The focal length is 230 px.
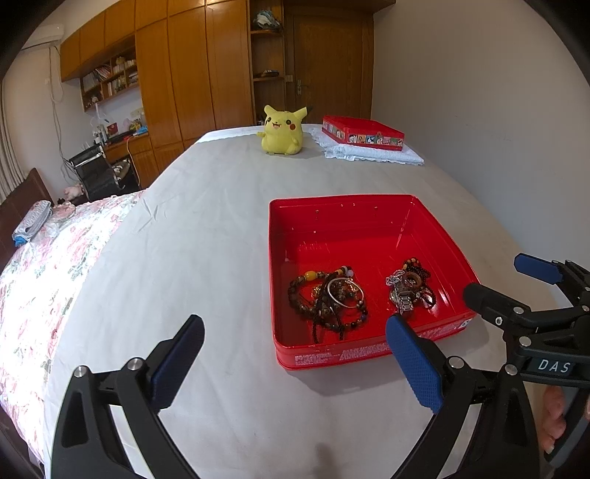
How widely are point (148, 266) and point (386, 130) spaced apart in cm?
80.7

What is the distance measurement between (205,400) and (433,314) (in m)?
0.29

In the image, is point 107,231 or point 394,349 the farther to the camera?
point 107,231

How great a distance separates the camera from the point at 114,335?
0.746 ft

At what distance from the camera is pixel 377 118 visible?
6.959 feet

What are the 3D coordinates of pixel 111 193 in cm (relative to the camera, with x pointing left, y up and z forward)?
(174.2, 54.4, 158.1)

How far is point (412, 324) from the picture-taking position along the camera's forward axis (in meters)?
0.25

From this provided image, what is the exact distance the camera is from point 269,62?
1582mm

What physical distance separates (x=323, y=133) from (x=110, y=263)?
0.80 metres

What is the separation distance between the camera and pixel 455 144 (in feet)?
3.44

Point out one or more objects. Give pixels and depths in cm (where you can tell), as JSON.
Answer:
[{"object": "yellow Pikachu plush", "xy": [282, 129], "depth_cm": 57.8}, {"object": "folded white cloth", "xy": [372, 153], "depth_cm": 62.8}, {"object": "silver bangle", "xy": [362, 289]}, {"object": "red tin tray", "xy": [354, 212], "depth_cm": 35.7}, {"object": "floral quilt", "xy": [41, 265]}]

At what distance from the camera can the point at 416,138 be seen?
148.4 cm

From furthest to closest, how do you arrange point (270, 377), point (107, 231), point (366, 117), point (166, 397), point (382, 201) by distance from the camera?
point (366, 117)
point (107, 231)
point (382, 201)
point (270, 377)
point (166, 397)

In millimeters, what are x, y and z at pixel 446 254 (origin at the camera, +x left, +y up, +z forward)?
(-218, -5, 274)

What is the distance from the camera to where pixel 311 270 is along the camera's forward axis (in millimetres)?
318

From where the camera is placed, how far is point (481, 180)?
2.950 ft

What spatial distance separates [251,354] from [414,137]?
6.378ft

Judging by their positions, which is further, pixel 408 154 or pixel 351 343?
pixel 408 154
